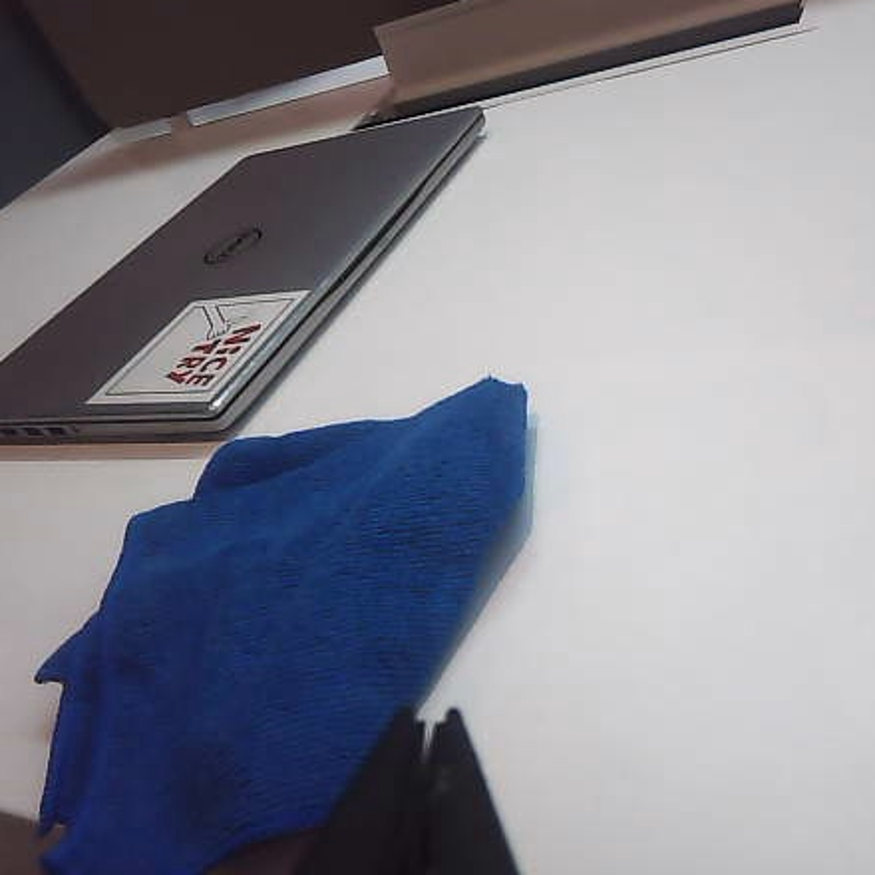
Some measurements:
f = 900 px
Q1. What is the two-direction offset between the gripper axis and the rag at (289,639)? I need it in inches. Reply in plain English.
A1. Move 2.4 inches left and 4.8 inches down.

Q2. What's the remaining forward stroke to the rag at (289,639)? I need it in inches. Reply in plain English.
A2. 5.1 inches or so.

